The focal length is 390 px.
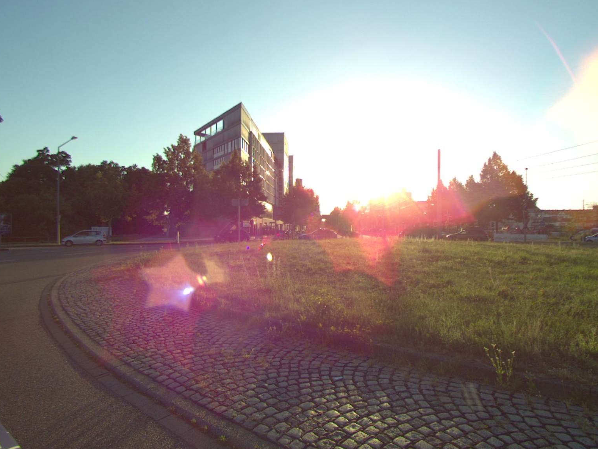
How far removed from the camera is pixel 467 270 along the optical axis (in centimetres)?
1003

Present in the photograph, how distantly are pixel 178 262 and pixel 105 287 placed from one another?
15.6 feet

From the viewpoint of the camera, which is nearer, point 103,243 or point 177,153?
point 103,243

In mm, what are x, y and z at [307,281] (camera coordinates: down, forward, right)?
(1221, 8614, 172)

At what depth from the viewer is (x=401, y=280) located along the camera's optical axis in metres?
8.29

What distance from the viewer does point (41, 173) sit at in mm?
64001

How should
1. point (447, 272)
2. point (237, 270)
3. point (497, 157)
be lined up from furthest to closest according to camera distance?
point (497, 157) → point (237, 270) → point (447, 272)

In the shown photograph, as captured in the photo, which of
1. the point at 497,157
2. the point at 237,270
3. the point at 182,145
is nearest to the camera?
the point at 237,270

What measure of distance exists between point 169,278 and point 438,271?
262 inches

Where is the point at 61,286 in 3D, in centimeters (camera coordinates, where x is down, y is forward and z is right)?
(146, 926, -572)

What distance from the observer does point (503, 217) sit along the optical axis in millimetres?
68643

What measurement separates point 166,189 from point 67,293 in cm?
4086

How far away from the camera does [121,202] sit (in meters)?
43.1

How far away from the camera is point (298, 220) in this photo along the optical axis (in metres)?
71.7

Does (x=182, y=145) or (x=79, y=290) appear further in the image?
(x=182, y=145)

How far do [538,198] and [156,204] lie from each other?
61.7 metres

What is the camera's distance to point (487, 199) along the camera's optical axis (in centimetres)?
6907

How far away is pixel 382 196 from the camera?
189ft

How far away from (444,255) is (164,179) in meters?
39.5

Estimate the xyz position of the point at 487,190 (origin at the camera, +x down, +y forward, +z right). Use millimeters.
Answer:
(-5788, 67902, 32454)

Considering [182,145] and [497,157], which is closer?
[182,145]

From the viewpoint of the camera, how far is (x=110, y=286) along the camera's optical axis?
9.06 metres

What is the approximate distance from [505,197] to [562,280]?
211 ft
